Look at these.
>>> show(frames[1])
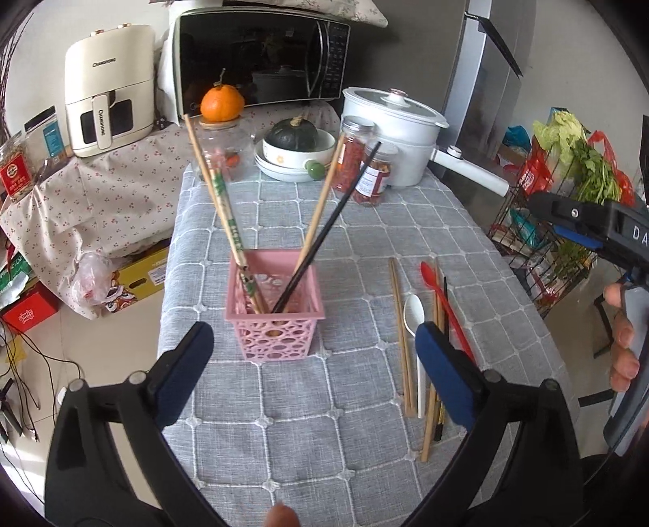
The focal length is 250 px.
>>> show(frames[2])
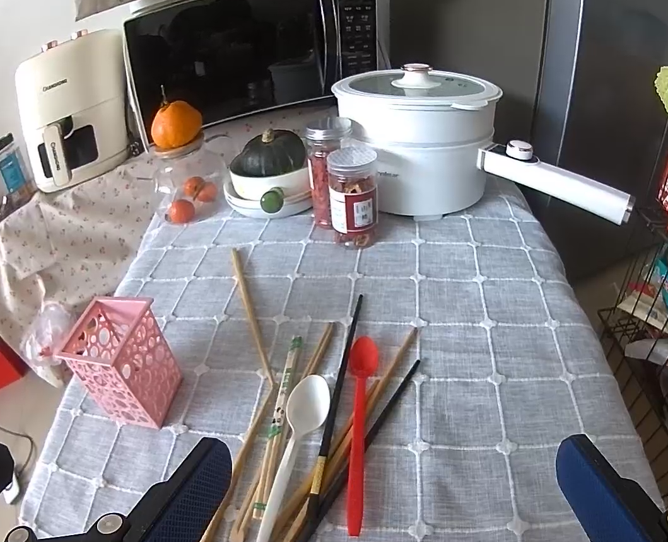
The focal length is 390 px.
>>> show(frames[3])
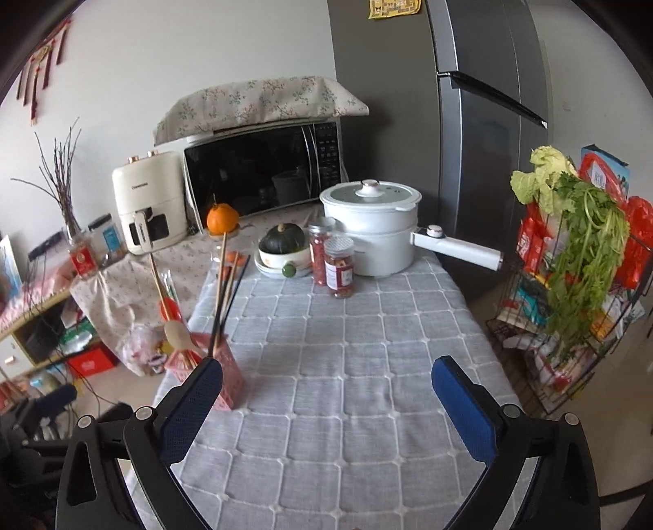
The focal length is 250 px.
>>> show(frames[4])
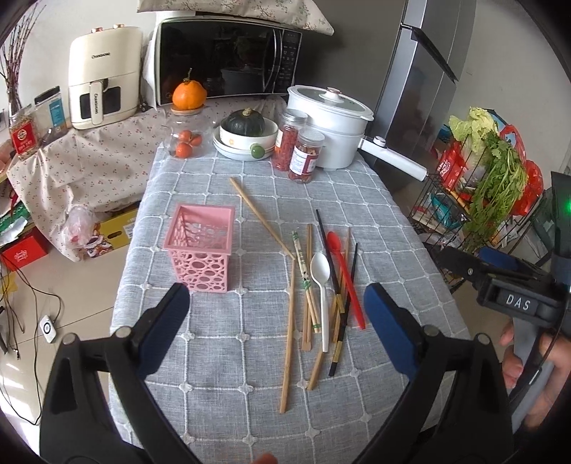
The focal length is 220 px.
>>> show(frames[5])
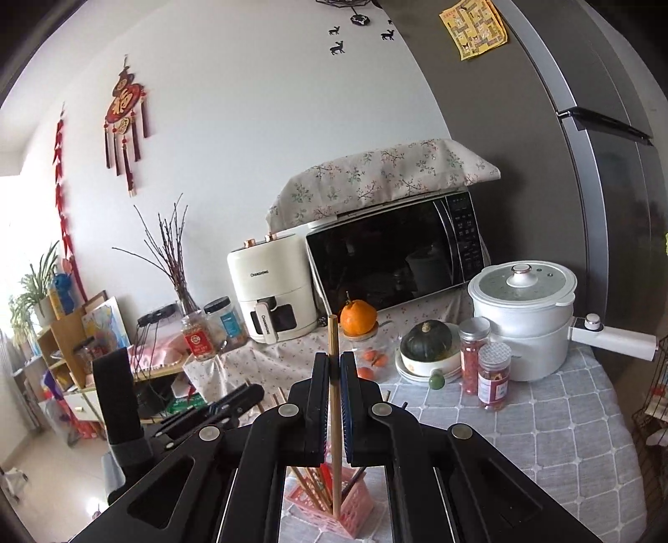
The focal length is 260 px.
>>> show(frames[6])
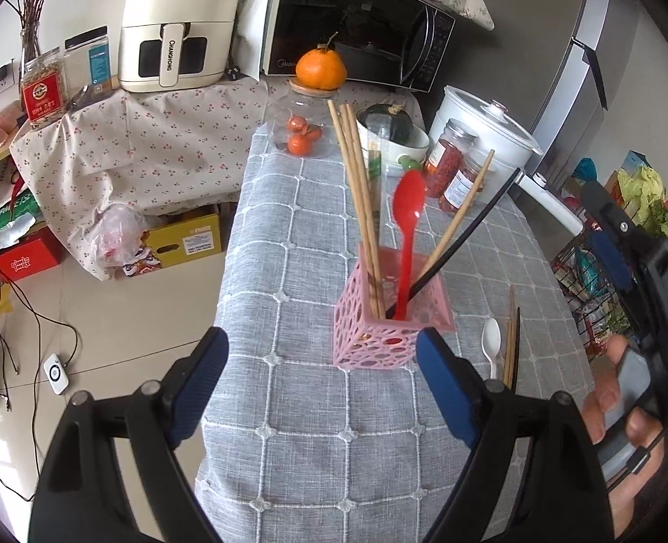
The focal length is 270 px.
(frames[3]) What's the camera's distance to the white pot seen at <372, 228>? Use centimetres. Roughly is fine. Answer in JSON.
{"result_cm": 49}

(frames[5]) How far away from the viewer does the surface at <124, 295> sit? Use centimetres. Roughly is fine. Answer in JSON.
{"result_cm": 93}

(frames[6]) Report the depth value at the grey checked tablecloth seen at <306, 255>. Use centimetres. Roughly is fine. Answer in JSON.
{"result_cm": 32}

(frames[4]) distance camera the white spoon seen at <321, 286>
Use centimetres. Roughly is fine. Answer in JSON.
{"result_cm": 31}

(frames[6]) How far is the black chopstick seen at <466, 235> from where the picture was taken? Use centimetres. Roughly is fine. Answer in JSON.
{"result_cm": 21}

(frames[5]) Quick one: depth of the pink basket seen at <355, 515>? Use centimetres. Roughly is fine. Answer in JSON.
{"result_cm": 23}

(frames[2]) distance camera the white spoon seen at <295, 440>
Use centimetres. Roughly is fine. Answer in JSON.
{"result_cm": 28}

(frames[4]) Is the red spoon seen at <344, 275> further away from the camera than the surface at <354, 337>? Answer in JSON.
{"result": true}

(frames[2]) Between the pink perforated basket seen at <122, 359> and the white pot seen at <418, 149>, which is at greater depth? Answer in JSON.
{"result": "white pot"}

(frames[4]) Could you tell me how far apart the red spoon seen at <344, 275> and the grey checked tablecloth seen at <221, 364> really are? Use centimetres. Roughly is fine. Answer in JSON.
{"result_cm": 22}

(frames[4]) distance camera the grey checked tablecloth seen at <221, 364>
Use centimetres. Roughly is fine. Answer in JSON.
{"result_cm": 22}

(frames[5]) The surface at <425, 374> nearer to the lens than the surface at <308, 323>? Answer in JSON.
{"result": true}

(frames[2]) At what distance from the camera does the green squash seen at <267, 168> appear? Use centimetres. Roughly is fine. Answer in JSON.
{"result_cm": 54}

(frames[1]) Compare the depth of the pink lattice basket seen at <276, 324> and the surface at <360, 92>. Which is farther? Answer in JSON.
{"result": "surface at <360, 92>"}

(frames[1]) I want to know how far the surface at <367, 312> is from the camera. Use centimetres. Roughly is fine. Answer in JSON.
{"result_cm": 30}

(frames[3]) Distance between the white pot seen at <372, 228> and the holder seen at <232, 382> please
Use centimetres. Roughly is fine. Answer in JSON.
{"result_cm": 38}

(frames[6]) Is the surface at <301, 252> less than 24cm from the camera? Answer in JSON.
{"result": false}

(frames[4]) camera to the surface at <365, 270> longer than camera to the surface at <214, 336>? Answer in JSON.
{"result": true}

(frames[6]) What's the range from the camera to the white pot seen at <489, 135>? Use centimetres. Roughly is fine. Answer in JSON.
{"result_cm": 37}

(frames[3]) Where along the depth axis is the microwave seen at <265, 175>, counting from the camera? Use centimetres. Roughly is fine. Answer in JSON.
{"result_cm": 63}

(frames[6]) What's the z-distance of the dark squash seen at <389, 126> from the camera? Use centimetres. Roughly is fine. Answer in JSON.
{"result_cm": 41}

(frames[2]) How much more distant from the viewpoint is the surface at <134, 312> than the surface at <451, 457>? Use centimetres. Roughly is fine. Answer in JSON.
{"result_cm": 5}

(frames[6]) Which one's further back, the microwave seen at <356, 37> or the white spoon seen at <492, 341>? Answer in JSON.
{"result": "microwave"}

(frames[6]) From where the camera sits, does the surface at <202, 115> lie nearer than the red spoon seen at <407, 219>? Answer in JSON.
{"result": false}

